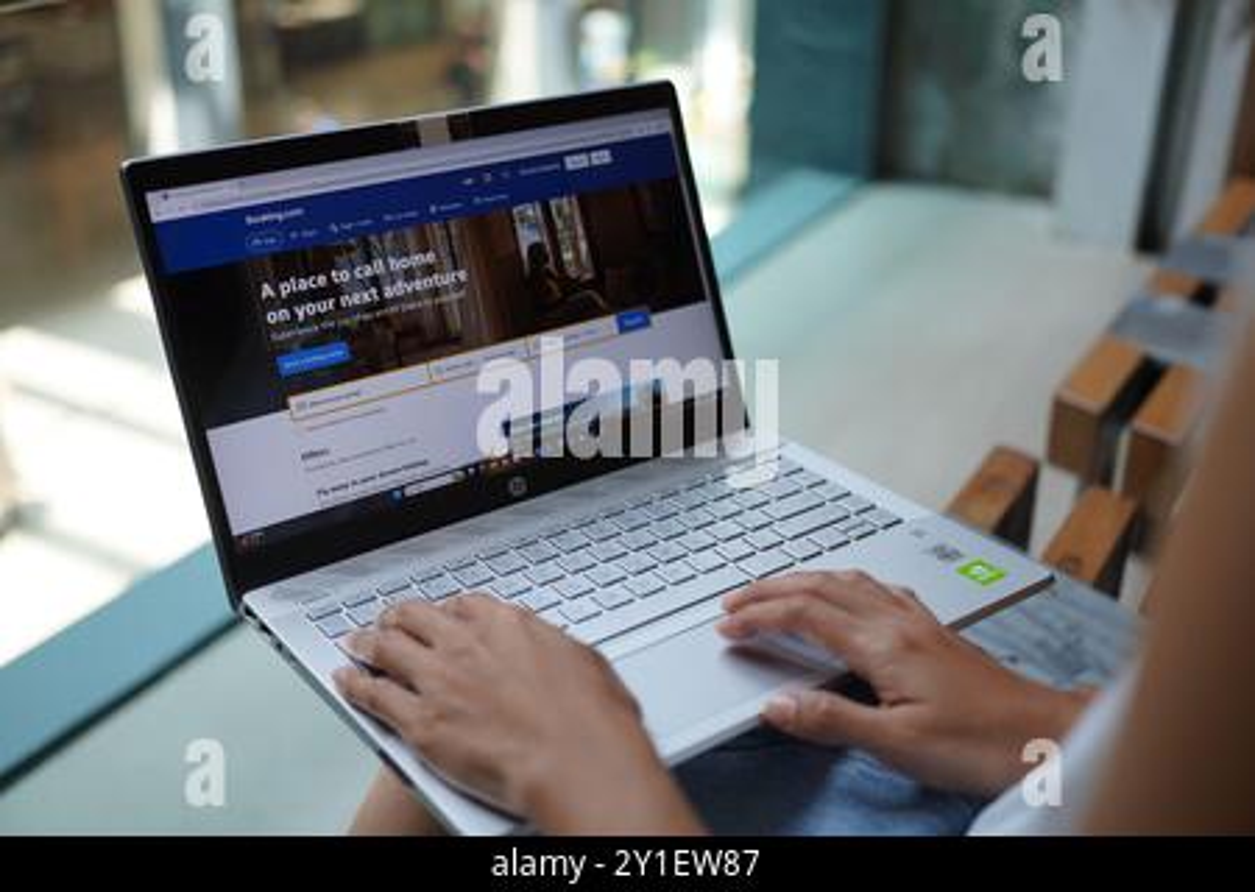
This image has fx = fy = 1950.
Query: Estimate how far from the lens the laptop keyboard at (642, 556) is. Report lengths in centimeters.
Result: 82.5 cm
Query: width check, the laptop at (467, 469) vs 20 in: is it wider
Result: no
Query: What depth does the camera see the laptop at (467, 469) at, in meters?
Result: 0.846 m
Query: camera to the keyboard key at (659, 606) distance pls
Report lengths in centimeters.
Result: 79.4 cm
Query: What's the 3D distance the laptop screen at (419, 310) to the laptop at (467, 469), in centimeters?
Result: 7.3 cm
